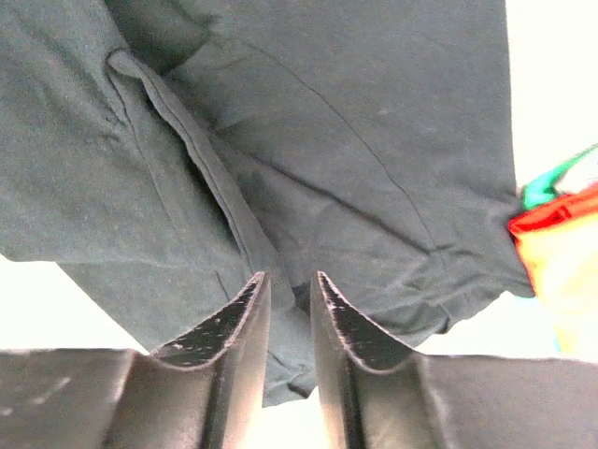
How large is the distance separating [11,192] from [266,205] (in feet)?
0.36

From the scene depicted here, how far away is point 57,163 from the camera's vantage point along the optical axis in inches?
5.82

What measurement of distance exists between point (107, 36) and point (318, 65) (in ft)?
0.27

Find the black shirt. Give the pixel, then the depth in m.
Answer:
(355, 140), 0.186 m

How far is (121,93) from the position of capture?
13.9 cm

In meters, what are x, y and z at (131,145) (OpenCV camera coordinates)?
(-0.070, -0.034, 0.151)

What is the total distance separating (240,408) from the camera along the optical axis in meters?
0.05

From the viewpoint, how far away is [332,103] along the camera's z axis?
171mm

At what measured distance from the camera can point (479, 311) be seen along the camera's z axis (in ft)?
0.99

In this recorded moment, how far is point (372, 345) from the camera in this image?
76 mm

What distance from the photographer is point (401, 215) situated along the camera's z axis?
0.742ft

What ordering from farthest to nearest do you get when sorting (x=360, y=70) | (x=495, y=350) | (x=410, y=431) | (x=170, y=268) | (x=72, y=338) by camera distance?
(x=495, y=350) > (x=72, y=338) > (x=170, y=268) > (x=360, y=70) > (x=410, y=431)

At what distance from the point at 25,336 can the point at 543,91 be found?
335mm

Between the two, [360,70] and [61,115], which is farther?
[360,70]

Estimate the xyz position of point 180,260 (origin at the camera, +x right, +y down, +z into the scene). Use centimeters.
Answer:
(-5.6, 1.6, 17.3)

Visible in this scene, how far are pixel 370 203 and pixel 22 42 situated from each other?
17.2 cm

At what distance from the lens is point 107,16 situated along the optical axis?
12.8 cm
